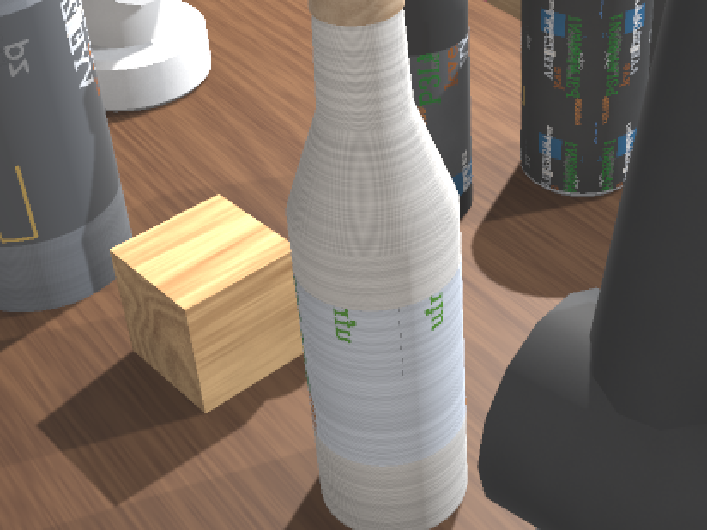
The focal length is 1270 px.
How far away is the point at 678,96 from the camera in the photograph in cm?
31.8

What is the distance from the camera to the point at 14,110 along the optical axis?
560mm

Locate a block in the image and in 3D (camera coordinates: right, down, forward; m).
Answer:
(210,301), at (-0.059, 0.015, 0.532)

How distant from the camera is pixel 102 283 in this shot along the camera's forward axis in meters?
0.635

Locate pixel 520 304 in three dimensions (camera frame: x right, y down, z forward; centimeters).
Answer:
(8.0, 1.9, 60.2)

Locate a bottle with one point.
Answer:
(376, 258)

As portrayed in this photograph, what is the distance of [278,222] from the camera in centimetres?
67.0

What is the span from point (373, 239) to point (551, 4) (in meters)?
0.241

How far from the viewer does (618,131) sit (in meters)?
0.641

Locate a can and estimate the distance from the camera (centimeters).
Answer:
(584, 62), 61.4 centimeters

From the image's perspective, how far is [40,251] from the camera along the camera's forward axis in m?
0.605

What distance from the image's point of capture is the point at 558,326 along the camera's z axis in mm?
374

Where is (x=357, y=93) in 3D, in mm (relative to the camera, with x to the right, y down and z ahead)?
(1, -53, 393)

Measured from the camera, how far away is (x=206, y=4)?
88.1cm
